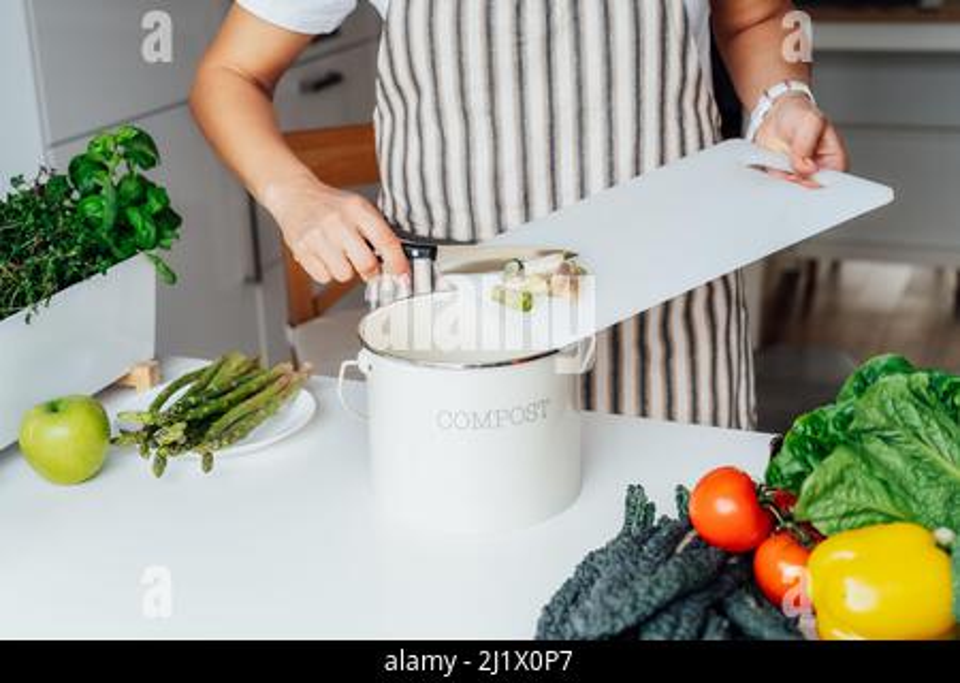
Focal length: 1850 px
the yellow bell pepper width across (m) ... 0.1
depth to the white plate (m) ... 1.7
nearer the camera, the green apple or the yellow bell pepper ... yellow bell pepper
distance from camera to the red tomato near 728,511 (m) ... 1.3
